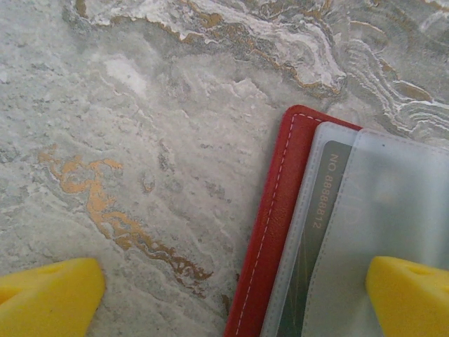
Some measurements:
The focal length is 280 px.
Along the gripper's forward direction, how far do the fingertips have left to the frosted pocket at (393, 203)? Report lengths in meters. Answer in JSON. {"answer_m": 0.014}
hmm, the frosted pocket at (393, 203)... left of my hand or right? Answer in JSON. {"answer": "right"}
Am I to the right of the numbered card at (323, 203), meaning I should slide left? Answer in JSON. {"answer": false}
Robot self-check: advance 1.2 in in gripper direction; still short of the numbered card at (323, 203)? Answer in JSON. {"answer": false}
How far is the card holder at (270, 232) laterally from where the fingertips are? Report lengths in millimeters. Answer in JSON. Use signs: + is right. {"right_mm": 13}
